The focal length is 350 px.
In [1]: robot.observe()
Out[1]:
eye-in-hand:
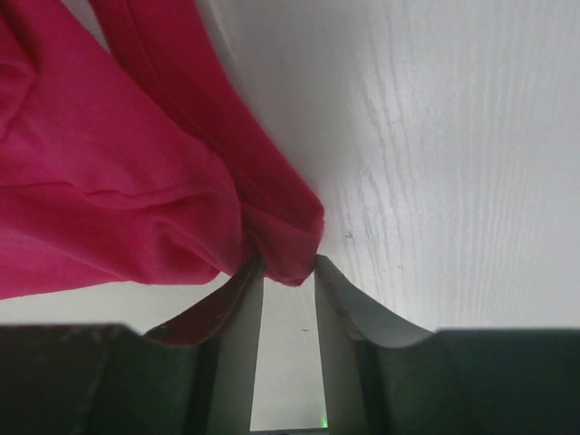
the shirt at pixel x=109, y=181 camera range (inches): 4.5
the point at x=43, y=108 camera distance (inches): 4.0
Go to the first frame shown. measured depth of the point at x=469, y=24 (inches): 3.8
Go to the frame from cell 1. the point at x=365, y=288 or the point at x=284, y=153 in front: point at x=284, y=153
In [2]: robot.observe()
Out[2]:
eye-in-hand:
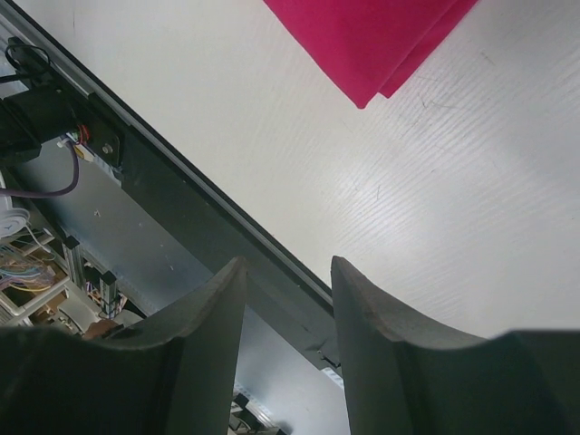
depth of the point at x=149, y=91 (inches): 14.8
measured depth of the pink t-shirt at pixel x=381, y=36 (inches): 7.8
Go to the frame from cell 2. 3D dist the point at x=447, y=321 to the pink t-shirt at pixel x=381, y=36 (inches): 10.5
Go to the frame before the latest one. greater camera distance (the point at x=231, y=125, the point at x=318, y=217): point at x=318, y=217
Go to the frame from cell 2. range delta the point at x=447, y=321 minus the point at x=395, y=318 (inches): 10.2
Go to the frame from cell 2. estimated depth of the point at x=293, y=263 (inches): 16.5
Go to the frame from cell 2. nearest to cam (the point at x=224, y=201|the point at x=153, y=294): point at x=224, y=201
